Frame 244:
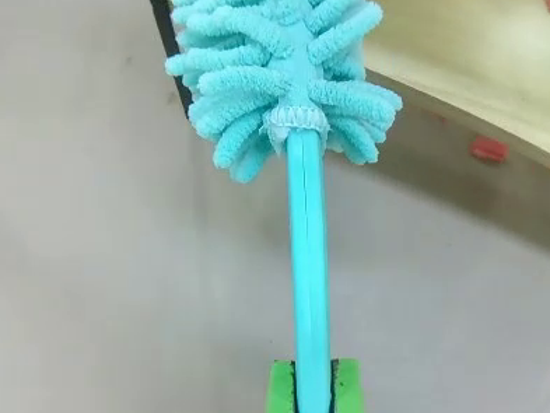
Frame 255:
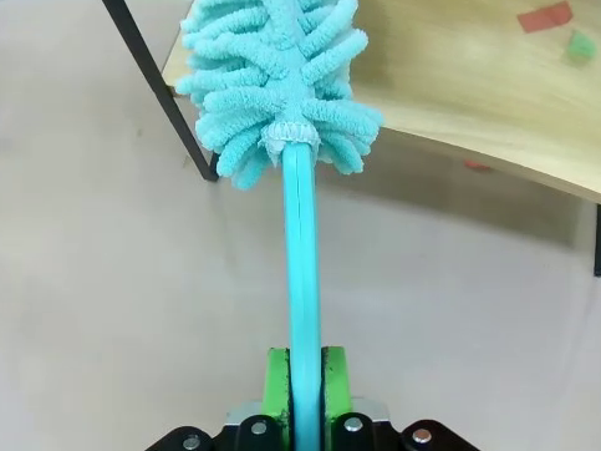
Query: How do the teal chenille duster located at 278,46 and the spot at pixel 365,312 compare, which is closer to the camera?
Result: Pretty sure it's the teal chenille duster located at 278,46.
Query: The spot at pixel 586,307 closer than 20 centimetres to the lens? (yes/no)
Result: No.
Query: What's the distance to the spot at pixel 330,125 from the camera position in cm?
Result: It's about 13.5 centimetres away.
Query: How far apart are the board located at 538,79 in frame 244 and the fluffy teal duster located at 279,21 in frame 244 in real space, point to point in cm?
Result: Approximately 20.0 centimetres.
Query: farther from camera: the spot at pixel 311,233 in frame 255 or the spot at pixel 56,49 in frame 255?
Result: The spot at pixel 56,49 in frame 255 is the more distant one.
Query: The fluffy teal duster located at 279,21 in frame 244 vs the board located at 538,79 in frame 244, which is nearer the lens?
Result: The fluffy teal duster is closer.
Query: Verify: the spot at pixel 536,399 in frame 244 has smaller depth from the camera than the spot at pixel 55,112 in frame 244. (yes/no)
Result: Yes.
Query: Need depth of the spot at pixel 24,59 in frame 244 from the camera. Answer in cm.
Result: Estimated at 44.1 centimetres.
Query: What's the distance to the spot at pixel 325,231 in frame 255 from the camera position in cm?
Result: Close to 39.4 centimetres.
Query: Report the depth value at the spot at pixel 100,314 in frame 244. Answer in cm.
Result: 37.8 centimetres, roughly.
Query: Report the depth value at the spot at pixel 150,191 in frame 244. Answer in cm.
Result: 40.6 centimetres.
